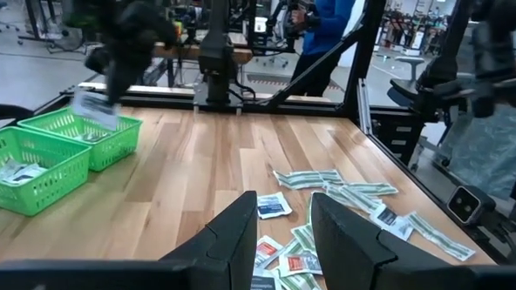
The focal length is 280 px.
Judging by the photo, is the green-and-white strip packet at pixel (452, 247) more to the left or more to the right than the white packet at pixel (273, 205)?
right
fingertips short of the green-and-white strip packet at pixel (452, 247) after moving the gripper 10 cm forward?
yes
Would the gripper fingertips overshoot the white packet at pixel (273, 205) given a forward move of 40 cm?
yes
